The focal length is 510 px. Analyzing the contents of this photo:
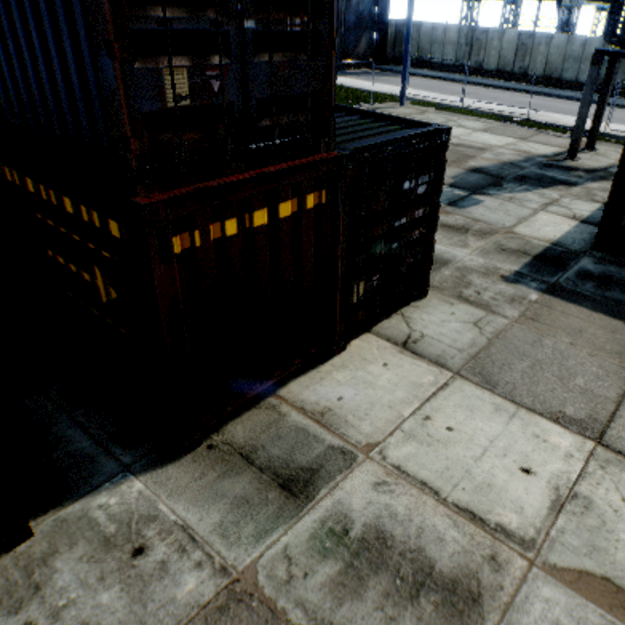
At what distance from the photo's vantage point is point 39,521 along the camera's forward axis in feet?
17.7

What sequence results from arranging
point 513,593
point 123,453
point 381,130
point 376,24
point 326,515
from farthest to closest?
point 376,24, point 381,130, point 123,453, point 326,515, point 513,593

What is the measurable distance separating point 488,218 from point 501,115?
15940 millimetres

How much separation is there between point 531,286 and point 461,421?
435 centimetres

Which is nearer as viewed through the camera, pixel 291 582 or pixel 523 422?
pixel 291 582

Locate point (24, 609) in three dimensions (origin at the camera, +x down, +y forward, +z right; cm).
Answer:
(253, 465, -241)

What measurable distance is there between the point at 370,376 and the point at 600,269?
20.9 feet

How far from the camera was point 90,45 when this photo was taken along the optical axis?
4391mm

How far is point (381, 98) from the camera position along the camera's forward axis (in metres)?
27.9

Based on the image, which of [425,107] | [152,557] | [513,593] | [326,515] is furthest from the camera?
[425,107]

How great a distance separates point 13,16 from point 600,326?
8.96 meters

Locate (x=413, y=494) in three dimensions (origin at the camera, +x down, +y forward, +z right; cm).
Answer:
(200, 553, 113)

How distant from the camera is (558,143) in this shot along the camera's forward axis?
66.6 feet

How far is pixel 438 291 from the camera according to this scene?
30.9 ft

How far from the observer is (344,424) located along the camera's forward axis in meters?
6.47

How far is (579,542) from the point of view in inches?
195

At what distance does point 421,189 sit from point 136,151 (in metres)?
4.64

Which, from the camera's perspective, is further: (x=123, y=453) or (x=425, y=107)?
(x=425, y=107)

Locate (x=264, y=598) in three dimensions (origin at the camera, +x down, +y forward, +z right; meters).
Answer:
(2.55, 4.63, -0.40)

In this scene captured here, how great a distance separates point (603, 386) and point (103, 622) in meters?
6.67

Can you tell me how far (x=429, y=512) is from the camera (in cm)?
533

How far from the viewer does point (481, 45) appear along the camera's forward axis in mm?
37766
